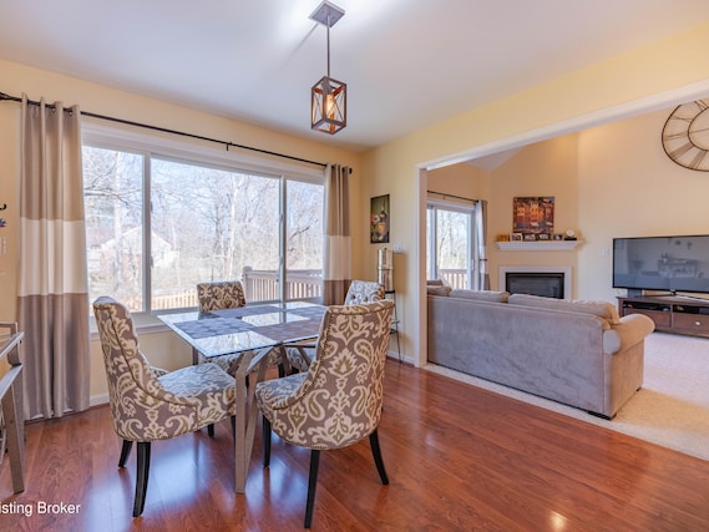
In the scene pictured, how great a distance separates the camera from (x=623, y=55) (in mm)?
2402

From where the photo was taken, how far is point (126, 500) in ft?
5.34

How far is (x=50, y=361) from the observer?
237 centimetres

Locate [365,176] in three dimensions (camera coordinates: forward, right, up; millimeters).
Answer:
(4536, 139, 1220)

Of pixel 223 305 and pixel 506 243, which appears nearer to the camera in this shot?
pixel 223 305

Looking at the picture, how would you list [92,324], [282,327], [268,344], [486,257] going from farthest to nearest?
1. [486,257]
2. [92,324]
3. [282,327]
4. [268,344]

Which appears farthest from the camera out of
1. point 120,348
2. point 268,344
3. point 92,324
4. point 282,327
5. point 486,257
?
point 486,257

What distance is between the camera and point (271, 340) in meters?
1.90

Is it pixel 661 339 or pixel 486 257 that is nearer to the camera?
pixel 661 339

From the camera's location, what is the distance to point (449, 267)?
232 inches

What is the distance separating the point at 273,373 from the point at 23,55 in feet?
10.9

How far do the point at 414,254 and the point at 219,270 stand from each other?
85.3 inches

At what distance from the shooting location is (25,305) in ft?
7.50

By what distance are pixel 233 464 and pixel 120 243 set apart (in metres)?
2.16

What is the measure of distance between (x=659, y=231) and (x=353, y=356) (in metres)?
6.24

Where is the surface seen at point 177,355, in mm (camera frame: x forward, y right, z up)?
(3114, -1708, -862)

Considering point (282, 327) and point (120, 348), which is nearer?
point (120, 348)

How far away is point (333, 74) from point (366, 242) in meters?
2.30

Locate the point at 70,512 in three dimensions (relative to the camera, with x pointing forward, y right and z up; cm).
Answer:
(153, -137, -118)

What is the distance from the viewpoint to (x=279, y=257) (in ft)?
12.9

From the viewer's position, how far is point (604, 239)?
5.97m

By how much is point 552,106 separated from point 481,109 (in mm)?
637

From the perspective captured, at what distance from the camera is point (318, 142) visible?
4162 mm
